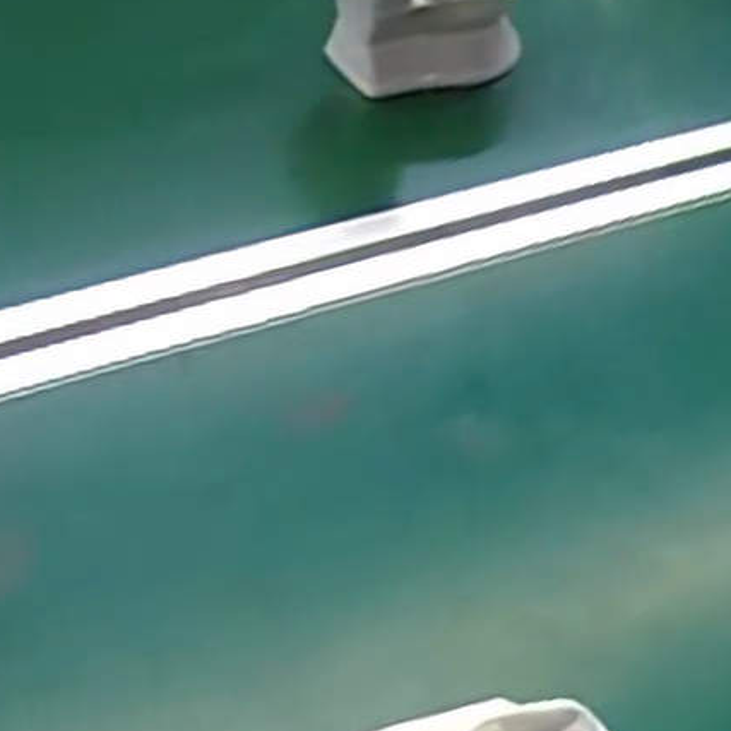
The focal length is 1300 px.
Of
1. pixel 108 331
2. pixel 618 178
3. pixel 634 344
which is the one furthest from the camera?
pixel 634 344

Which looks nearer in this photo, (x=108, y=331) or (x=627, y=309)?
(x=108, y=331)

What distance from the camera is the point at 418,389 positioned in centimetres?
54.9

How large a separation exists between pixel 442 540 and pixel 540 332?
0.414 ft

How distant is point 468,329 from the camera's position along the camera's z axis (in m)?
0.531

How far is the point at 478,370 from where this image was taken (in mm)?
556

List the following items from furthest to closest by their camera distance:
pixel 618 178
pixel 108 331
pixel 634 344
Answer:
pixel 634 344 > pixel 618 178 > pixel 108 331

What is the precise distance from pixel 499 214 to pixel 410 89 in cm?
8.8

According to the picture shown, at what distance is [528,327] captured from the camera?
54.8 cm

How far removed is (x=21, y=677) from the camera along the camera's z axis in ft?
1.787

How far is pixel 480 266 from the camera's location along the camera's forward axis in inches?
19.66

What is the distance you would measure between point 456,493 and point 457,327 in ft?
0.370

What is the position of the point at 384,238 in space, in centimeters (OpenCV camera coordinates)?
(0.8, -4.9, 51.1)

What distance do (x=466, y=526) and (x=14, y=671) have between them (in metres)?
0.219

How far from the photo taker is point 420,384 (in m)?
0.546

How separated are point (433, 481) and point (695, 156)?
0.184 metres

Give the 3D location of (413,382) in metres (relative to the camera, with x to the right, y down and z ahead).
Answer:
(0.020, 0.007, 0.544)

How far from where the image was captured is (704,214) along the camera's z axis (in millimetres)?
540

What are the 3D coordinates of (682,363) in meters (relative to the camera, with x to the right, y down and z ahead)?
(0.150, -0.001, 0.616)

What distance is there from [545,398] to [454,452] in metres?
0.048

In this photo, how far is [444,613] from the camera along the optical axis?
0.652 meters

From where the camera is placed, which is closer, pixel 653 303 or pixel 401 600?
pixel 653 303

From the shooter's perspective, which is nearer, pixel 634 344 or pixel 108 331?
pixel 108 331
